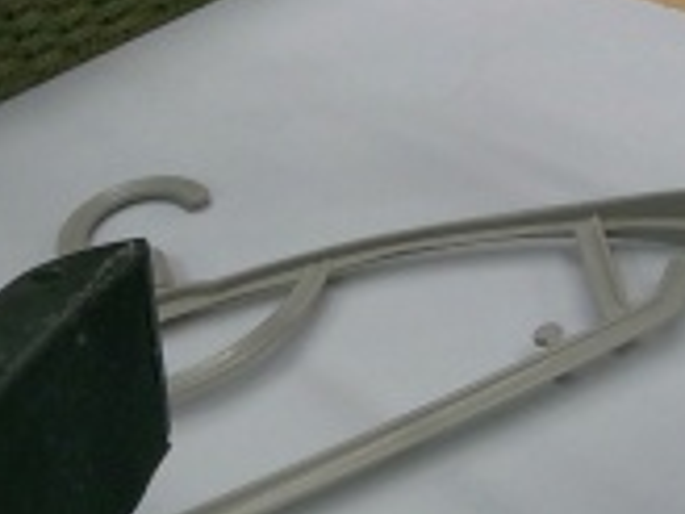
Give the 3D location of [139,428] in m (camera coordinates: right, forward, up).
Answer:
(-0.018, 0.088, -0.016)

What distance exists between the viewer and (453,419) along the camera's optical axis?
0.921 ft

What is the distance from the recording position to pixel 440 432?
280mm

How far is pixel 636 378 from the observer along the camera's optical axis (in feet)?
0.953

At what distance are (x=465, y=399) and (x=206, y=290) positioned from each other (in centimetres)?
11.2

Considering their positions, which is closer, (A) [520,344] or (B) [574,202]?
(A) [520,344]

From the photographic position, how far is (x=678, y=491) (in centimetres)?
25.8

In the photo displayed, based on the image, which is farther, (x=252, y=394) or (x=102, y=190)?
(x=102, y=190)

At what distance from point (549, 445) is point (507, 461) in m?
0.014

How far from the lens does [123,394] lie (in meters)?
0.084

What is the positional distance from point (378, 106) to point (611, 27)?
0.132 m

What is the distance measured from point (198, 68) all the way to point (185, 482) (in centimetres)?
25.3

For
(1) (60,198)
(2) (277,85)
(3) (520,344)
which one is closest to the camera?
(3) (520,344)

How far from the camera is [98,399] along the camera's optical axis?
3.16 inches

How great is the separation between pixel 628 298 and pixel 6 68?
0.331 metres

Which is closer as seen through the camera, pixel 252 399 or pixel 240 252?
pixel 252 399

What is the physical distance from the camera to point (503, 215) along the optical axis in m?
0.343

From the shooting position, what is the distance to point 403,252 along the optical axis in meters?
0.347

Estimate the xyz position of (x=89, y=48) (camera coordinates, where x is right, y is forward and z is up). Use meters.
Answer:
(-0.131, 0.502, 0.111)

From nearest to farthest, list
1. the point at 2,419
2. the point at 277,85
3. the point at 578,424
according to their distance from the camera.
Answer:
1. the point at 2,419
2. the point at 578,424
3. the point at 277,85

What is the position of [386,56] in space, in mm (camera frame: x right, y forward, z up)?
(24, 465, 103)

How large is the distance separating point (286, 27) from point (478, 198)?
0.615 feet

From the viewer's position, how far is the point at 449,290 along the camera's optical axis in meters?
0.335
